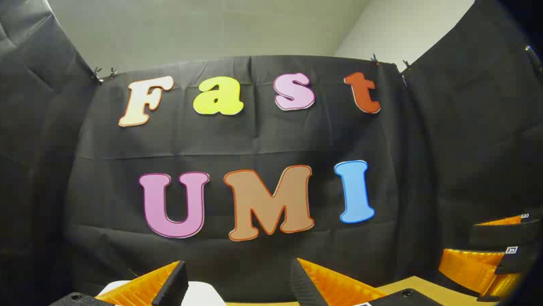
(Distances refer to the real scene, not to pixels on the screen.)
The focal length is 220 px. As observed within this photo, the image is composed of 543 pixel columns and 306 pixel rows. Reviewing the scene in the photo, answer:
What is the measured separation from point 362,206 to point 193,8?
2273 millimetres

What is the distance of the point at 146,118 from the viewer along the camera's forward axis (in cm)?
83.4

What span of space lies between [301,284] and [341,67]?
3.749 ft

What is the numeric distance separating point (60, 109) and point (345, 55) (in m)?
2.45

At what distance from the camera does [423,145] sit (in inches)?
29.07

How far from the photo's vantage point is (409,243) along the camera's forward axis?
0.68m

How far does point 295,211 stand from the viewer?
0.77m

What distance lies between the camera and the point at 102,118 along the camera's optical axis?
2.627 ft

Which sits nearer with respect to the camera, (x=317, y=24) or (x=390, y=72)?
(x=390, y=72)

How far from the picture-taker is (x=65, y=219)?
1.871ft

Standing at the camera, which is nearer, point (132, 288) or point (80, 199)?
point (132, 288)

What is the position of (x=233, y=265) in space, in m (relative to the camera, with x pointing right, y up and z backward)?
(-0.128, -0.478, -0.694)

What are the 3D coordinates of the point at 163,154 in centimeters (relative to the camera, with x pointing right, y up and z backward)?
(-43.0, -0.6, -77.6)

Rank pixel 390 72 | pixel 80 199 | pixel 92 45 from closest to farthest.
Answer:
pixel 80 199 < pixel 390 72 < pixel 92 45

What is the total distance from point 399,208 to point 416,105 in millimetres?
521

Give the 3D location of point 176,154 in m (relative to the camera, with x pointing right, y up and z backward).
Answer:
(-0.374, -0.003, -0.781)

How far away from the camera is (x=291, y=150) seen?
2.730ft

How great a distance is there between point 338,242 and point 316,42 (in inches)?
90.25

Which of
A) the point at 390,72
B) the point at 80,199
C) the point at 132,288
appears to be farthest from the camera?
the point at 390,72

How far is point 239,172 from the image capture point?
29.75 inches

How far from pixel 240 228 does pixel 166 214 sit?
29.1 centimetres

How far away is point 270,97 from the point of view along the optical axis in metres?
0.93

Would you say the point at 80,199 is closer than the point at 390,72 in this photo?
Yes
